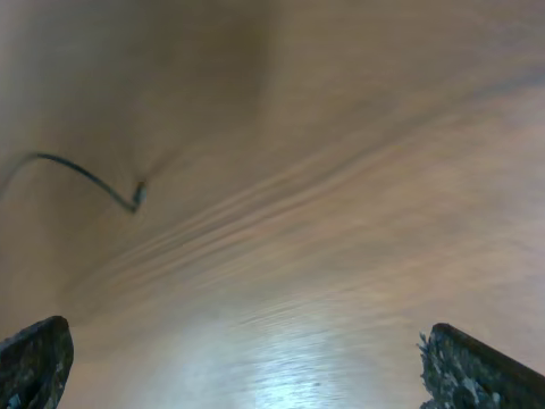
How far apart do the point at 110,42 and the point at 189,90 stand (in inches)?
3.38

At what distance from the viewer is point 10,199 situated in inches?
16.98

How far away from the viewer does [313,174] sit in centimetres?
25.7

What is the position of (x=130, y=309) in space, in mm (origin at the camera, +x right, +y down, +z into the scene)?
(-156, 115, 395)

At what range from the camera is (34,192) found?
0.406 meters

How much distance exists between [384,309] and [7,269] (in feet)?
1.640

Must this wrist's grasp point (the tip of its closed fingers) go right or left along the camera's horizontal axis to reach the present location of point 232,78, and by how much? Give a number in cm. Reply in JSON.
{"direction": "left", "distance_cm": 2.3}

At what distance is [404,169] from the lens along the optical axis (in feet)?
0.760

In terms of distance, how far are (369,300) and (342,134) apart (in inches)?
4.73

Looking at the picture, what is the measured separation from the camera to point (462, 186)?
0.726ft

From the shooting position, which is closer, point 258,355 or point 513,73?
point 513,73

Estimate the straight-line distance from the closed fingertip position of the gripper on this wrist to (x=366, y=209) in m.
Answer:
0.172

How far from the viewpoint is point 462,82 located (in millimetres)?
205

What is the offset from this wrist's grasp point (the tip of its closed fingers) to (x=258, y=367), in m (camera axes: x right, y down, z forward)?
(-0.008, 0.115, 0.243)

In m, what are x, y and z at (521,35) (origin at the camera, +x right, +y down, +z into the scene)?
(0.124, -0.084, 0.189)

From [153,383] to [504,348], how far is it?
355 mm

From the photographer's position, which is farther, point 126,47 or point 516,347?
point 126,47

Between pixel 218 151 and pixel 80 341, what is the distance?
34.8cm

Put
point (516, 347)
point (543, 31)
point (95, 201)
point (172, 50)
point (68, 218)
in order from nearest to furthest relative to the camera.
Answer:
point (543, 31)
point (516, 347)
point (172, 50)
point (95, 201)
point (68, 218)

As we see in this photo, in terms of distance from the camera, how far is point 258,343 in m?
0.329

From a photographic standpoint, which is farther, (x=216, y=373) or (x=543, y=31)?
(x=216, y=373)

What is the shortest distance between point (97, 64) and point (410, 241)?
289mm

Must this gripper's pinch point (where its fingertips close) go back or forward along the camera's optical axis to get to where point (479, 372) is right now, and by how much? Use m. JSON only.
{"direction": "back", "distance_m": 0.019}

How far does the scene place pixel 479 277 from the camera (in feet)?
0.765

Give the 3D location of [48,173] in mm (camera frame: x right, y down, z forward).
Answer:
(-243, -34, 384)

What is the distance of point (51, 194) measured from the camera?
39.4 centimetres

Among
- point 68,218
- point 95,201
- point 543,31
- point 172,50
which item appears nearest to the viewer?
point 543,31
